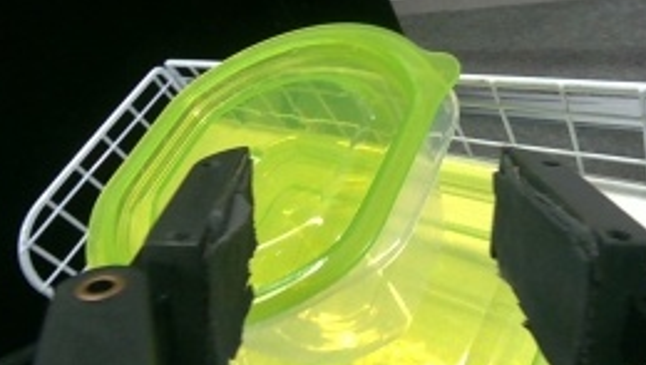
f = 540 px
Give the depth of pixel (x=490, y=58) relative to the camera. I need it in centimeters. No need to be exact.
151 cm.
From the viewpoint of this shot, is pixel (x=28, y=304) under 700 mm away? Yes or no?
No.
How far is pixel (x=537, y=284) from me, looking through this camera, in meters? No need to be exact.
0.09 m.
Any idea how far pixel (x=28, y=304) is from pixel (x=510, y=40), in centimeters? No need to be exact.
139 cm.
